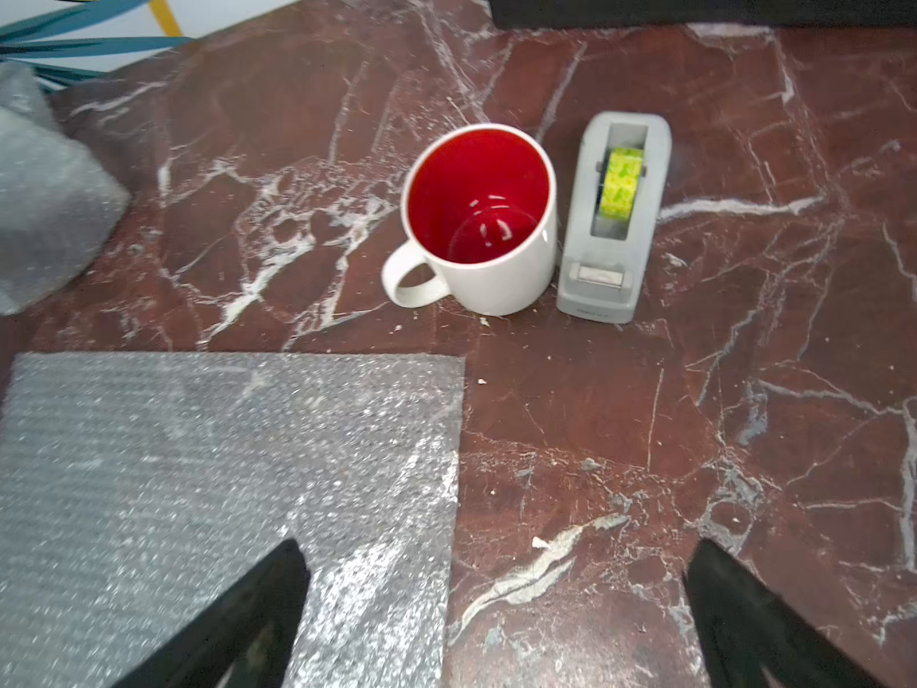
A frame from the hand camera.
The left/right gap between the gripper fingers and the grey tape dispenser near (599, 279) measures 60 millimetres to the right.
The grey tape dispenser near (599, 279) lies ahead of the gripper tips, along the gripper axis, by 156 millimetres.
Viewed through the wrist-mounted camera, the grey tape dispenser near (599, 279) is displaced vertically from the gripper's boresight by 16 millimetres up.
